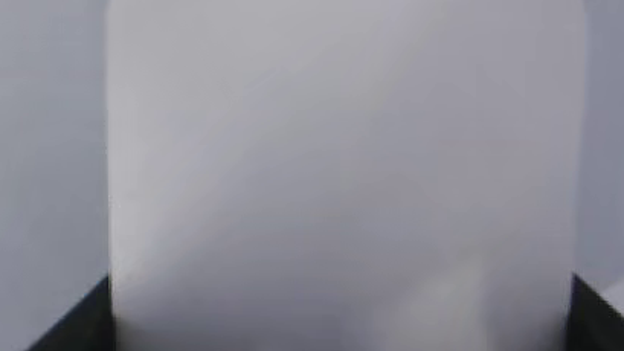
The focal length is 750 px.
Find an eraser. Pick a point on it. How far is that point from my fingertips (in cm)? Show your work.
Where the fingertips would meet: at (336, 312), depth ≈ 12.1 cm
Eraser: at (344, 185), depth ≈ 10.4 cm
Ahead = object depth - fingertip depth = 10.4 - 12.1 = -1.7 cm
Right of the fingertips ≈ 0.1 cm
Down from the fingertips ≈ -2.1 cm
Straight-line distance = √(ahead² + right² + down²) = √((-1.7)² + 0.1² + (-2.1)²) = 2.7 cm
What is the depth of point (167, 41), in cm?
10.1
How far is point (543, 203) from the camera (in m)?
0.104
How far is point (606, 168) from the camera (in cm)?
13.7
